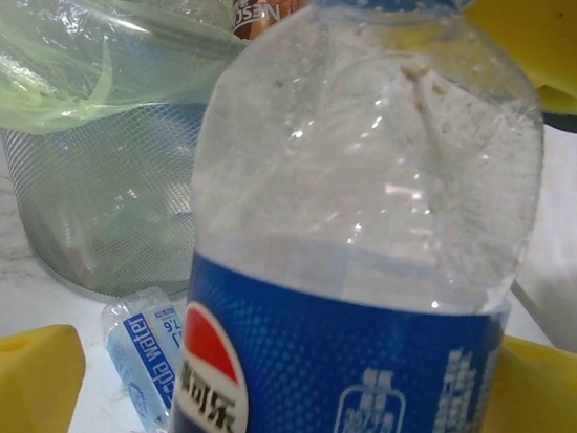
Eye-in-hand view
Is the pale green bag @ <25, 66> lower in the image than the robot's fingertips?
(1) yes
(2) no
2
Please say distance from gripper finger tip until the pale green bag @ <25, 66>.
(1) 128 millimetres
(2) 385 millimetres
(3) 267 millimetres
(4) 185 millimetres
4
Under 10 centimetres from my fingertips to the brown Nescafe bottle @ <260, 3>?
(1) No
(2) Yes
1
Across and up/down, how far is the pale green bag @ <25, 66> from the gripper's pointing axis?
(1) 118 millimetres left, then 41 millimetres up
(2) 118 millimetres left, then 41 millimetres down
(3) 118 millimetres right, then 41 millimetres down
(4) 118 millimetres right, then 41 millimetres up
1
